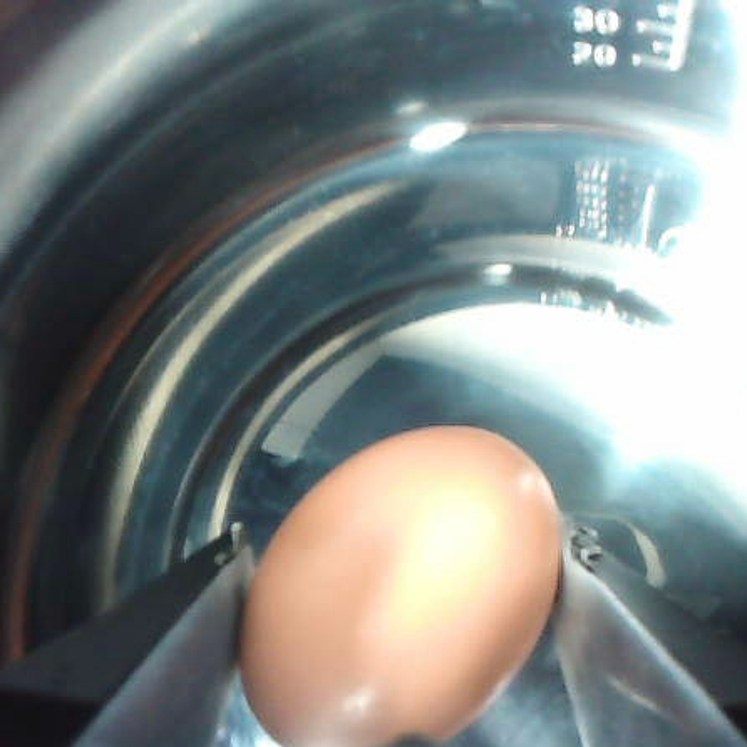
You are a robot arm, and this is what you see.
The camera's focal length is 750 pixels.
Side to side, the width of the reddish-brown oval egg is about 5.6 cm.
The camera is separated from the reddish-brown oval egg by 10.3 cm.
